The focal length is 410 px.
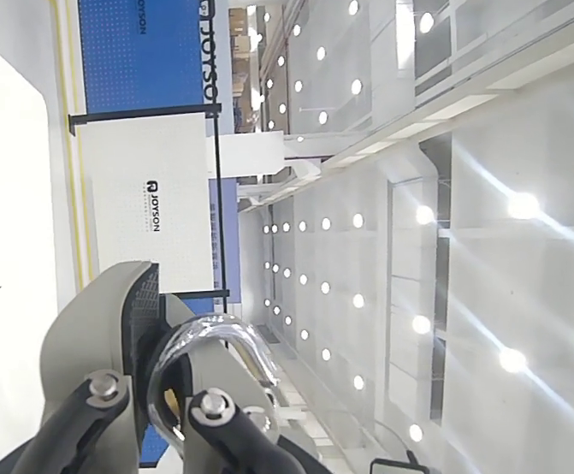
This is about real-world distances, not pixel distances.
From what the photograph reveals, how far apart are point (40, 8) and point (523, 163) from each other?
6788mm

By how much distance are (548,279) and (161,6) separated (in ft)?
20.68

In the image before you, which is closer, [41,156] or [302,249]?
[41,156]

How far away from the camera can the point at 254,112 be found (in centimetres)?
1092.3

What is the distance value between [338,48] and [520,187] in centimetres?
460.3

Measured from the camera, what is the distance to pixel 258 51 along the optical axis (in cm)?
1087.6

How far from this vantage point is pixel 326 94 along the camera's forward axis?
10.13 meters

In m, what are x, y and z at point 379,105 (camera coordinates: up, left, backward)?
(2.398, -1.635, -8.752)

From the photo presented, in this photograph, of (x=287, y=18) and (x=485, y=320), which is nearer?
(x=485, y=320)

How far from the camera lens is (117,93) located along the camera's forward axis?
317.3 centimetres

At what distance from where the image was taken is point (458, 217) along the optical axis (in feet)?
26.93

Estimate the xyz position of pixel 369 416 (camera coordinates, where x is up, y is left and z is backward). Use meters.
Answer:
(-3.991, -1.870, -9.449)

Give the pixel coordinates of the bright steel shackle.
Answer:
[208,348]

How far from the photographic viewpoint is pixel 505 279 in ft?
24.28

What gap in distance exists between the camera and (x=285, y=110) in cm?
1110.9

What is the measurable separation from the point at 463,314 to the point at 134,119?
676.7 cm

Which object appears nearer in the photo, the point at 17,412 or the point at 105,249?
the point at 17,412

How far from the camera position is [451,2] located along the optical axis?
7188 mm
